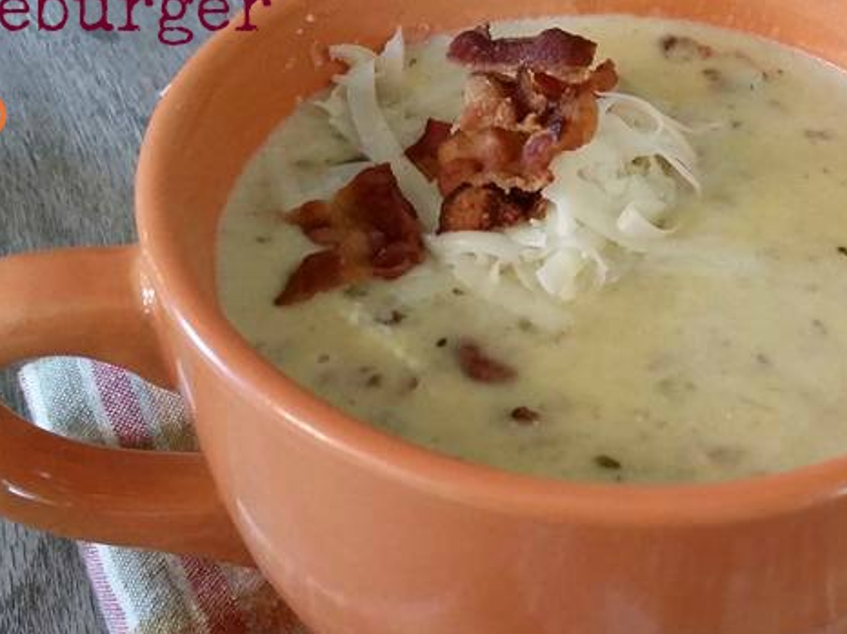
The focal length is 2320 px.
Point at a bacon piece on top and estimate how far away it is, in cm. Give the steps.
Pixel: (511, 124)
Opposite edges: (440, 231), (571, 33)
Apparent size = sqrt((571 - 440)^2 + (231 - 33)^2) = 237 px
Real size: about 3.5 cm
Depth = focal length * real size / apparent size = 2320 * 3.5 / 237 = 34.3 cm
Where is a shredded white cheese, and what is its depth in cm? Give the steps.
Pixel: (580, 191)
Opposite edges: (333, 126), (667, 235)
Apparent size = sqrt((667 - 333)^2 + (235 - 126)^2) = 351 px
Real size: about 5.1 cm
Depth = focal length * real size / apparent size = 2320 * 5.1 / 351 = 33.7 cm
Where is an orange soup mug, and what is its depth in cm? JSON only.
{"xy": [482, 534], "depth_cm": 27.5}
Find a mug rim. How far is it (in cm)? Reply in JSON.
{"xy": [622, 496], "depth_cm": 27.2}
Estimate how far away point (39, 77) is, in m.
0.446
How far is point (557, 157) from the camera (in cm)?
33.7
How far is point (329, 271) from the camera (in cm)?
32.2
